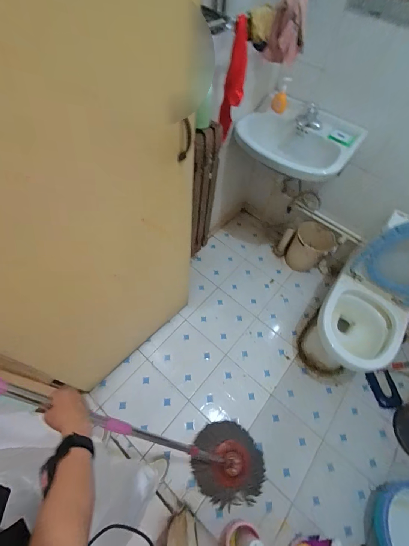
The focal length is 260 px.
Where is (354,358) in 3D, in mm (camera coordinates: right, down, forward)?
(655, 374, 1119)

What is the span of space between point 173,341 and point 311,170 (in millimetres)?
1071

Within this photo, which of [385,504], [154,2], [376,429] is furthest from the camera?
[376,429]

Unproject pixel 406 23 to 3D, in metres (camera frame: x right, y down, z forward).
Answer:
(0.664, -0.816, 0.838)

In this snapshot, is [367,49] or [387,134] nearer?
[367,49]

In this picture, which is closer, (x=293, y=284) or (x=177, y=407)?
(x=177, y=407)

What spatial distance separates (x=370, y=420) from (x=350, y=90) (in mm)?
1546

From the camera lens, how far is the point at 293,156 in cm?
125.7

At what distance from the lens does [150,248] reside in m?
0.59

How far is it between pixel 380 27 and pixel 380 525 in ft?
6.23

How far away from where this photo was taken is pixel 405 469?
1.16m

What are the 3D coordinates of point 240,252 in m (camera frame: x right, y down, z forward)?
(0.249, -0.142, 1.774)

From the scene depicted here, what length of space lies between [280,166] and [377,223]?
67.6 cm

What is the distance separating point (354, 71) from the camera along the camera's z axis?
1.02m

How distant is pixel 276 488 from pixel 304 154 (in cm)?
151.9

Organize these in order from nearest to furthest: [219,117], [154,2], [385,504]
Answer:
1. [154,2]
2. [219,117]
3. [385,504]

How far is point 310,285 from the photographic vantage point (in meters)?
1.66

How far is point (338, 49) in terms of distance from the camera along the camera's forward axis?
99.0 cm

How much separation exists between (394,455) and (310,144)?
1507mm

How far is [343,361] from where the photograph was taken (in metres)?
1.14

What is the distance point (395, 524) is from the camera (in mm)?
1073

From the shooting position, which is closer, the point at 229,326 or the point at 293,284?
the point at 229,326

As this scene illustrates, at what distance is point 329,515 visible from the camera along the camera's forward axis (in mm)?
1089
